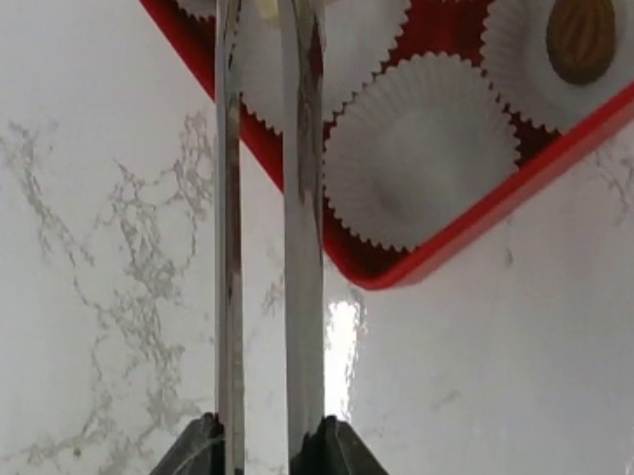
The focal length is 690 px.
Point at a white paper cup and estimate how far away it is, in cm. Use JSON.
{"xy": [425, 144], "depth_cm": 27.7}
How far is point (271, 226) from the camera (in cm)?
32.0
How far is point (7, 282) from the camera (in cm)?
38.2
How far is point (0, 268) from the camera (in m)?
0.38
